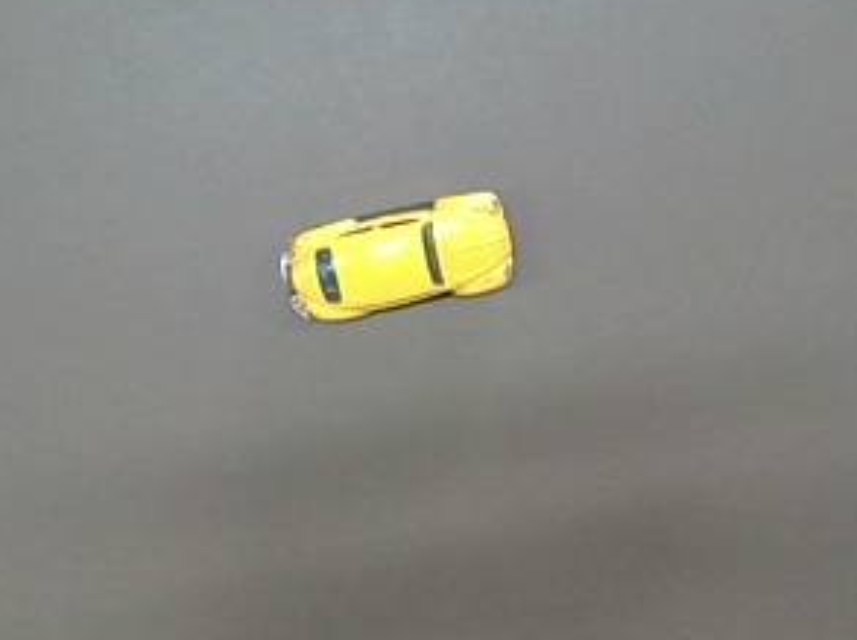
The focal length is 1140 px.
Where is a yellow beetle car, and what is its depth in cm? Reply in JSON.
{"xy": [355, 267], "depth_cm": 53.0}
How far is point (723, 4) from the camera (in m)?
0.527
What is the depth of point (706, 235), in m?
0.549
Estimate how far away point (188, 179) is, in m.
0.550
